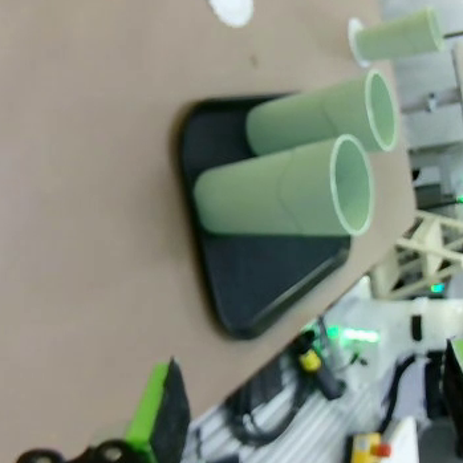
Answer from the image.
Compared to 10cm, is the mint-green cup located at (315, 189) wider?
No
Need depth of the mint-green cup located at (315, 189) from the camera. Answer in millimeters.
388mm
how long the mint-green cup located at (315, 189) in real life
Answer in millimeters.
172mm
